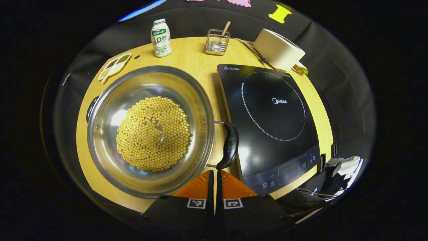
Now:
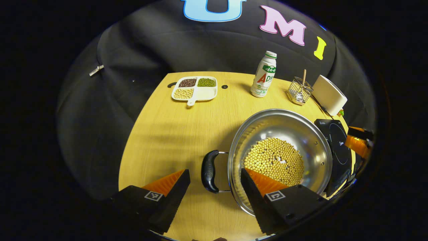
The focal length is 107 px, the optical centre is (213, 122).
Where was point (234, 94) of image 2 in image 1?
[139, 61]
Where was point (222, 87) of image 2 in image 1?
[134, 58]
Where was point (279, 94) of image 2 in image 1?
[192, 48]
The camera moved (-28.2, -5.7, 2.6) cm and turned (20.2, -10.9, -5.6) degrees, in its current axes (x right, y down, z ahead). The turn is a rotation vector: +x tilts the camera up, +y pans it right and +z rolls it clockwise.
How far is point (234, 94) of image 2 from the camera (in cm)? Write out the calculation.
Match in image 1: (139, 61)
Lens distortion: too large to triangulate
Depth by eye ≈ 38.0 cm
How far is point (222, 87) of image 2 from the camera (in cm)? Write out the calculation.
Match in image 1: (134, 58)
Lens distortion: too large to triangulate
Depth by eye ≈ 41.1 cm
